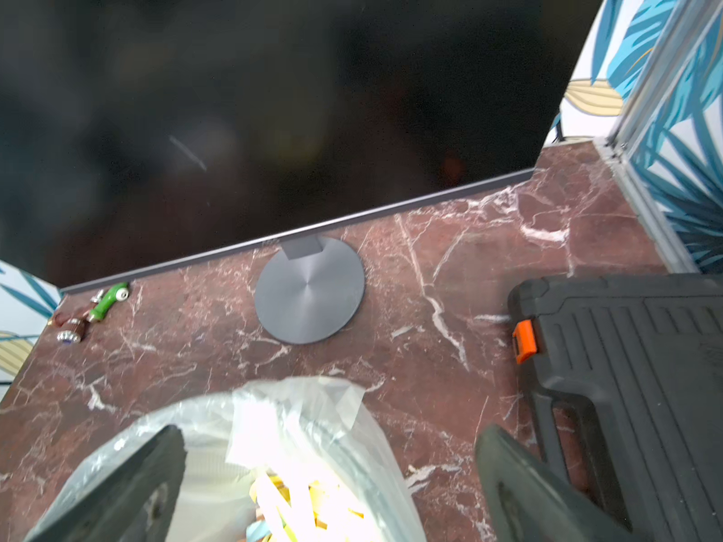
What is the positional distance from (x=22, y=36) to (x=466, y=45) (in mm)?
294

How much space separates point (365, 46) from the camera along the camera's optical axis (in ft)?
0.700

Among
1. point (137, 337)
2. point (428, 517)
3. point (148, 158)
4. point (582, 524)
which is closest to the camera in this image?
point (582, 524)

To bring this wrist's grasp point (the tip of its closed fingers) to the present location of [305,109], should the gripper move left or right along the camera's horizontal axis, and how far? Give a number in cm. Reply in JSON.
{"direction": "left", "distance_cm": 3.7}

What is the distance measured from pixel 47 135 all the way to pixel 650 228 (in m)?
0.753

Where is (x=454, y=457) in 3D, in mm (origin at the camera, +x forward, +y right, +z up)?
(383, 110, -209)

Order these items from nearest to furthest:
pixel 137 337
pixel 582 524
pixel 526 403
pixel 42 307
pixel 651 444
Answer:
pixel 582 524 → pixel 651 444 → pixel 526 403 → pixel 137 337 → pixel 42 307

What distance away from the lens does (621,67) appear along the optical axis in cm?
53.9

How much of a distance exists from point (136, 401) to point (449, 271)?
558mm

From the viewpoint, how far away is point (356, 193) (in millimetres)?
328

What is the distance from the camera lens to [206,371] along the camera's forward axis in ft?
1.586

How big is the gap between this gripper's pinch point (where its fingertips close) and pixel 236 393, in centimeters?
10.8

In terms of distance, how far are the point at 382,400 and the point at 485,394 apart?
131 millimetres

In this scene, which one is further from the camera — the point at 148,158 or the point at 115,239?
the point at 115,239

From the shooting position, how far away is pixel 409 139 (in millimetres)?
285

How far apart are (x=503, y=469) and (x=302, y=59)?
0.241m

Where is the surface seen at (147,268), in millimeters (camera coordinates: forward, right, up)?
(370, -280, 3)

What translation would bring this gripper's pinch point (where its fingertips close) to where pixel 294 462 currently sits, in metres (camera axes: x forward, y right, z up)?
(0.083, -0.031, -0.057)

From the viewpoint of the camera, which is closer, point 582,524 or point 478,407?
point 582,524

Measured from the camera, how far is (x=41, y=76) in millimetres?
183

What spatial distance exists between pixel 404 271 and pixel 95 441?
566mm

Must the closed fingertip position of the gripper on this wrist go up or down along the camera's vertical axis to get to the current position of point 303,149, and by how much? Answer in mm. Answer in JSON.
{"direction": "up", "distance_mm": 153}

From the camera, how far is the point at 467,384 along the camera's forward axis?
423 millimetres

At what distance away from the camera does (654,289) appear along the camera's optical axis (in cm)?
37.3

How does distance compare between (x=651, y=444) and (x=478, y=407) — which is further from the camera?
(x=478, y=407)

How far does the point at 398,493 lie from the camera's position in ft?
0.518

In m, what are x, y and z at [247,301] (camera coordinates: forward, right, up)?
(0.542, -0.211, -0.051)
